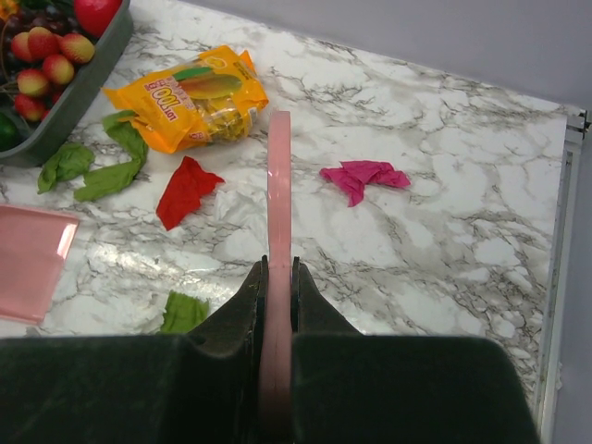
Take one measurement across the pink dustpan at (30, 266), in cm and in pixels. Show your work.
Actual span: about 14.9 cm
Opposite edges: (22, 321), (39, 210)
Span in the image = sqrt((39 - 22)^2 + (321 - 210)^2) = 112 px
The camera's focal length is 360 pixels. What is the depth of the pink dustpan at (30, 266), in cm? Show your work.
Distance from the camera = focal length * actual span / span in the image = 360 * 14.9 / 112 = 47.9 cm
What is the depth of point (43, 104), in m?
0.513
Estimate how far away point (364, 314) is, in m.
0.455
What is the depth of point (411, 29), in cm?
53.3
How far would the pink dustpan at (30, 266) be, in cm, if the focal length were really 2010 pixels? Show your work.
Distance from the camera = focal length * actual span / span in the image = 2010 * 14.9 / 112 = 267.4 cm
